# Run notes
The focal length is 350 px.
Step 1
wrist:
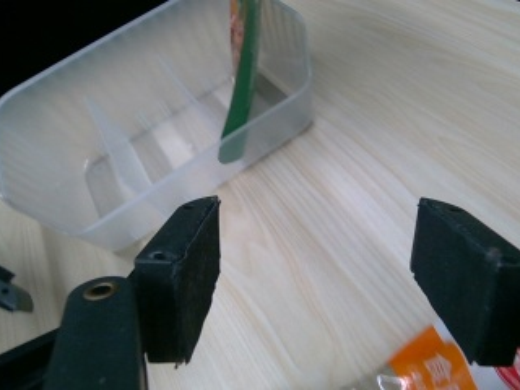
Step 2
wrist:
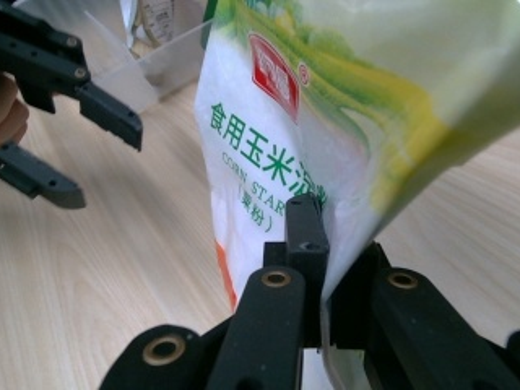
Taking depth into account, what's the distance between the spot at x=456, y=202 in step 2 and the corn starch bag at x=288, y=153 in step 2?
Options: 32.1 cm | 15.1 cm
15.1 cm

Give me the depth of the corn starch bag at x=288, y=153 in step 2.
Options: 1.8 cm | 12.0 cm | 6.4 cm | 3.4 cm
12.0 cm

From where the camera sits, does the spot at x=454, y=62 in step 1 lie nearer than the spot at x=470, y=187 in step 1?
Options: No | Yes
No

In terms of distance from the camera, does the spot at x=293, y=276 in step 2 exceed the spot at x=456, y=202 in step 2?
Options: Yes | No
No

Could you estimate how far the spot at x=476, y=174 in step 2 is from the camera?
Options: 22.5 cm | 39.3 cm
22.5 cm

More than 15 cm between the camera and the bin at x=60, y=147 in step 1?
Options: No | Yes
Yes

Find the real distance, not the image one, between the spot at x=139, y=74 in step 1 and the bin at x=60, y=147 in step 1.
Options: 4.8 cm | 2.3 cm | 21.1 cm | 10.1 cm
10.1 cm

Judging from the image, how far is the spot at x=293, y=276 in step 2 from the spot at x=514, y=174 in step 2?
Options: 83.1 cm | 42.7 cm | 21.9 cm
21.9 cm

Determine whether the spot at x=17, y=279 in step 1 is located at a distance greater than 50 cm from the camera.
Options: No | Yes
No

